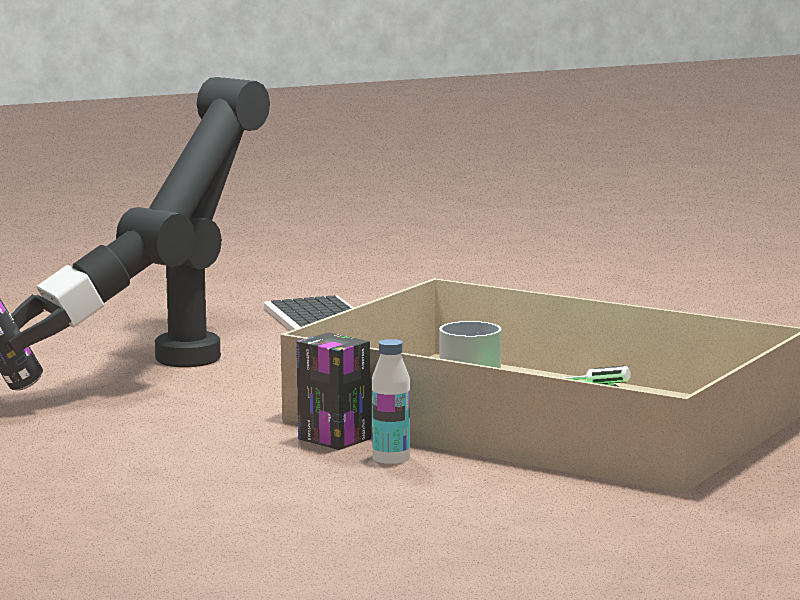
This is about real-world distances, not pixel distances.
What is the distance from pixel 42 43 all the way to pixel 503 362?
315.3 centimetres

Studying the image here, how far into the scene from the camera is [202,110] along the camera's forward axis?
307.6cm

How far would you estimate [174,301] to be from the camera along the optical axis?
303.9cm

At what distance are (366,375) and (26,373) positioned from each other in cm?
48.9

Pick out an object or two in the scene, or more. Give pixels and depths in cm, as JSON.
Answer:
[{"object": "bottle", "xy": [390, 405], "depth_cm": 256.5}]

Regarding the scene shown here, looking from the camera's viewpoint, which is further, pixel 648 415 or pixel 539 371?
pixel 539 371

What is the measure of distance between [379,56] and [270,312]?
9.969 ft

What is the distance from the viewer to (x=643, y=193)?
441.6 cm

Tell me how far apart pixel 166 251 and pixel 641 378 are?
0.702 metres

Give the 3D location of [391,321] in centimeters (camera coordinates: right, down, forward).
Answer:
(-1.2, 3.2, 297.7)

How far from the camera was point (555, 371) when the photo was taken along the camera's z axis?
117.63 inches

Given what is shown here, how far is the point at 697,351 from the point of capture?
2856 mm

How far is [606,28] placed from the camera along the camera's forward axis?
6.609m

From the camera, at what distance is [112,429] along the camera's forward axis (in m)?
2.734

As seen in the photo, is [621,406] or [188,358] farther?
[188,358]

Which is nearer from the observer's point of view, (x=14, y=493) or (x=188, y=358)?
(x=14, y=493)

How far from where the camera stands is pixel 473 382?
2595mm

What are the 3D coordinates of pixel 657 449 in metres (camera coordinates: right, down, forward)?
(0.314, 0.182, 2.470)
